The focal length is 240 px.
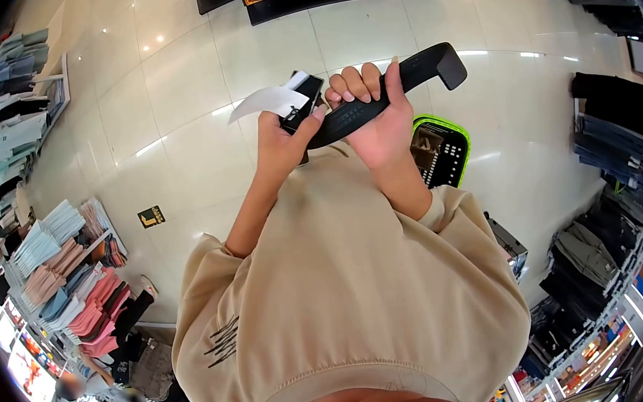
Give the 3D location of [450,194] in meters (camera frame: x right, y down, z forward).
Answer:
(0.232, -0.011, 0.385)

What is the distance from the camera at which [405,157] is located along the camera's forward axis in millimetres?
284

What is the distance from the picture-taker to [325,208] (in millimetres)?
349

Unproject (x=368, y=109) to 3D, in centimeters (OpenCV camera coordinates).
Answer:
(5.4, -10.6, 26.0)

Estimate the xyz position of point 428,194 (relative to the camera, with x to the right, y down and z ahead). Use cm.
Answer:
(16.8, -0.9, 35.2)

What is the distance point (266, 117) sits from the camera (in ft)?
0.894

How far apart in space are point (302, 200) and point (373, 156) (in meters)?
0.140

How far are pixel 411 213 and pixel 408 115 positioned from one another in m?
0.156

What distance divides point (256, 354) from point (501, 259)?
1.021 feet

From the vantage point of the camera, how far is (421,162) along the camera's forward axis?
138.8 cm

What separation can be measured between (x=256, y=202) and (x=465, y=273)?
0.281 metres

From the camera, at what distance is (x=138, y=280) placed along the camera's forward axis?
1.905 meters

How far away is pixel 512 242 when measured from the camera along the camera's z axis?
1.281 metres

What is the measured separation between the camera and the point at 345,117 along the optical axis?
0.270 meters

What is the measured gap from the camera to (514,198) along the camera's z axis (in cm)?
183.7

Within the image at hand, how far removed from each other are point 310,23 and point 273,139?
1.252 metres

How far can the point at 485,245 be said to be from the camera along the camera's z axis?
269 mm
